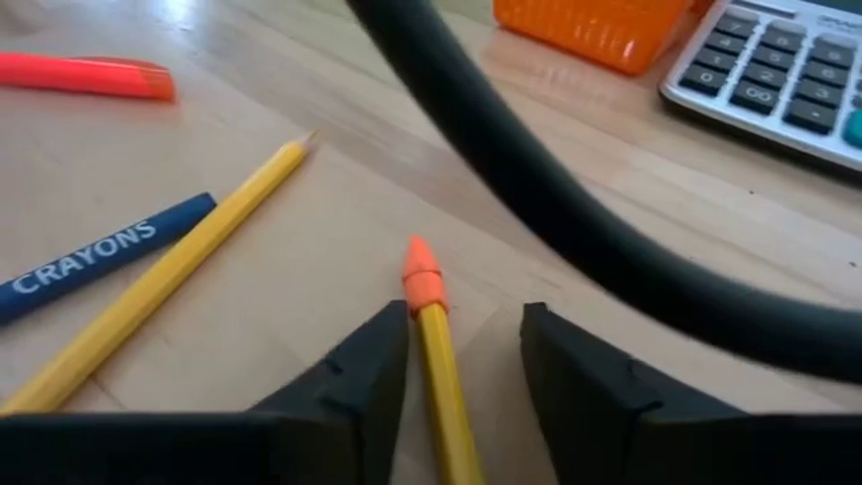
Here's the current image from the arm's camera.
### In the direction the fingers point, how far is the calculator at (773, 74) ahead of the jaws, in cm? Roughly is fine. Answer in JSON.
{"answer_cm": 11}

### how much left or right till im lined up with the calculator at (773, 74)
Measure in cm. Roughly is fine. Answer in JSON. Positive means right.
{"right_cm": 14}

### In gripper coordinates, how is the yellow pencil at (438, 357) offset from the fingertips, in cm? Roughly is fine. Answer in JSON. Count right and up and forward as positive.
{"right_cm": -1, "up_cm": 0, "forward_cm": -1}

